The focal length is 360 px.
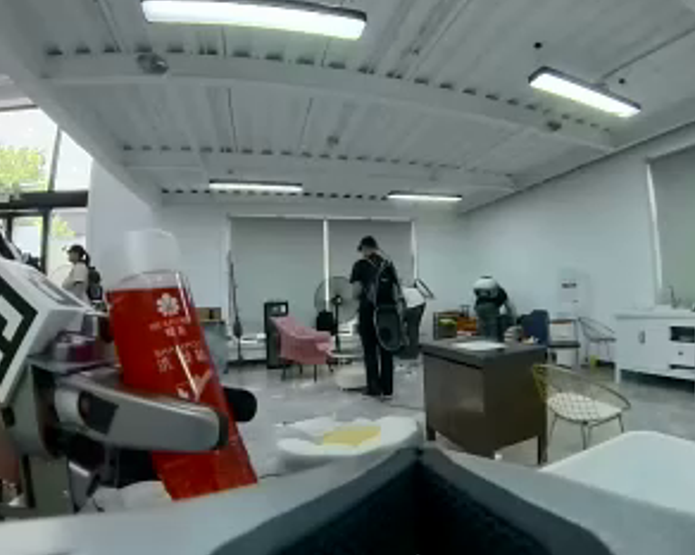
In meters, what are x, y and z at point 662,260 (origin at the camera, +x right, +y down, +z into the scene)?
(3.225, -0.189, 2.841)

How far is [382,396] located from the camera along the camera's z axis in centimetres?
363.3

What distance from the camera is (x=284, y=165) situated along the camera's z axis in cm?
438.3

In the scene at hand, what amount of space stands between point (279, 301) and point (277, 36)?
4.140m

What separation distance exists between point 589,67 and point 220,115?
127.67 inches

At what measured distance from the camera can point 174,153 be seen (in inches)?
160.44

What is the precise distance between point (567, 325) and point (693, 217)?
182.6 cm

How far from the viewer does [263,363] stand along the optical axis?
584.2 centimetres

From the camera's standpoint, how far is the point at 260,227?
226.41 inches

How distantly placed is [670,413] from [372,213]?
4.612 metres

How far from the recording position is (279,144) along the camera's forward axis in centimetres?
396.9

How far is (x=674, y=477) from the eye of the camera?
745 millimetres

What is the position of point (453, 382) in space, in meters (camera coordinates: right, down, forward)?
(0.619, 0.632, 2.031)

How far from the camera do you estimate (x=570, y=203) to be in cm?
401.5

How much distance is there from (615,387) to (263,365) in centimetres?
491.5

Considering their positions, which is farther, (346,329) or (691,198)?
(346,329)

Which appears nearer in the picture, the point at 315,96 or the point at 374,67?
the point at 374,67

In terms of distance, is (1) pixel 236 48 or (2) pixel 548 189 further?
(2) pixel 548 189

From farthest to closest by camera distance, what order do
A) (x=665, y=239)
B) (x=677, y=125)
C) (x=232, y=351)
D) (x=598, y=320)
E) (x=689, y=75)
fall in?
(x=232, y=351) → (x=598, y=320) → (x=665, y=239) → (x=677, y=125) → (x=689, y=75)

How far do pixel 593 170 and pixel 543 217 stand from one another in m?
0.994

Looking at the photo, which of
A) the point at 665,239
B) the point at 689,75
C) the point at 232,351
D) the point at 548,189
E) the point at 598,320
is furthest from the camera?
the point at 232,351

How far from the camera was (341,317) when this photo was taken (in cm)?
587.8

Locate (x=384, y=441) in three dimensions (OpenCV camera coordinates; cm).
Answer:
(18.5, 92.2, 190.8)
